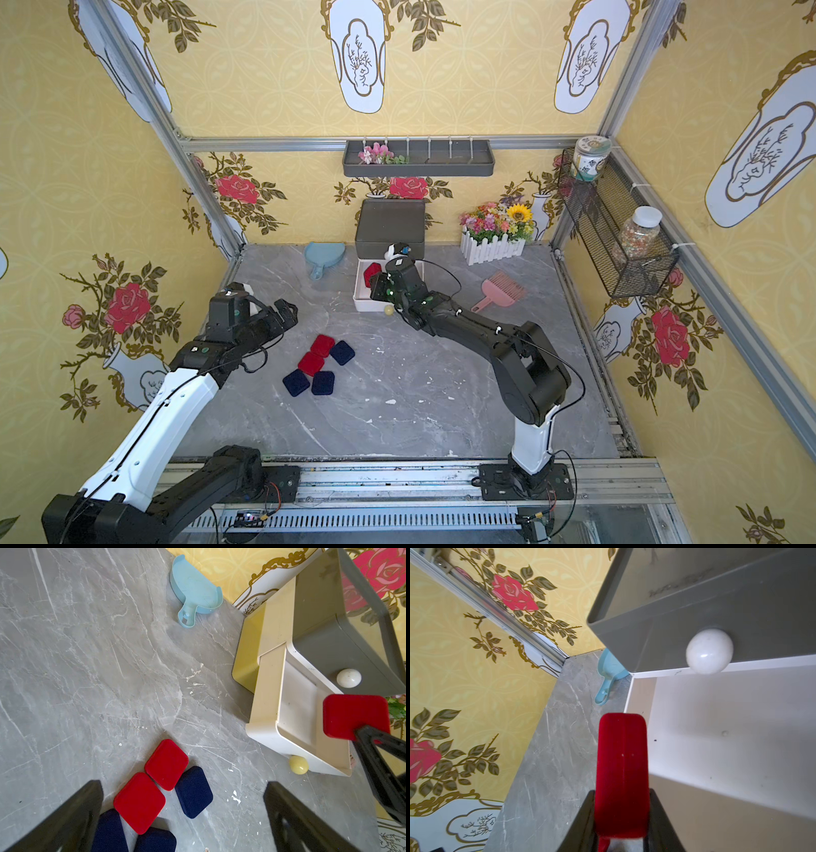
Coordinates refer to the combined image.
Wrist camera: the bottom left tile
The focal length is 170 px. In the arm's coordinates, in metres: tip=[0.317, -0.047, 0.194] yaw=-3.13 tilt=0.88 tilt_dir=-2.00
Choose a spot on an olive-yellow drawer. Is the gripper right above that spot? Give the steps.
Olive-yellow drawer: pixel (247, 655)
Where the gripper would land: (122, 766)
Offset right in the image: about 0.243 m
Offset up in the image: about 0.209 m
Image right, in the arm's axes = (cos(yaw), sin(yaw)) = (cos(-3.13), sin(-3.13)) = (-1.000, -0.012)
Image up, in the arm's axes = (-sin(yaw), cos(yaw)) = (0.012, -1.000)
Move = offset right * image right + offset up * image up = 0.243 * (-1.000, -0.012) + 0.209 * (0.012, -1.000) = (-0.240, -0.212) m
Target = tip + move = (0.317, -0.047) + (-0.240, -0.212) = (0.077, -0.259) m
Distance to move = sqrt((-0.240)^2 + (-0.212)^2) = 0.320 m
Lined up (within 0.02 m)? 0.320 >= 0.02, so no
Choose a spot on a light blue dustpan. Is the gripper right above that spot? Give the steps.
Light blue dustpan: pixel (196, 589)
Where the gripper would land: (122, 766)
Offset right in the image: about 0.139 m
Offset up in the image: about 0.372 m
Image right, in the arm's axes = (cos(yaw), sin(yaw)) = (cos(-3.13), sin(-3.13)) = (-1.000, -0.012)
Image up, in the arm's axes = (-sin(yaw), cos(yaw)) = (0.012, -1.000)
Move = offset right * image right + offset up * image up = 0.139 * (-1.000, -0.012) + 0.372 * (0.012, -1.000) = (-0.135, -0.374) m
Target = tip + move = (0.317, -0.047) + (-0.135, -0.374) = (0.182, -0.421) m
Distance to move = sqrt((-0.135)^2 + (-0.374)^2) = 0.398 m
Lined up (within 0.02 m)? 0.398 >= 0.02, so no
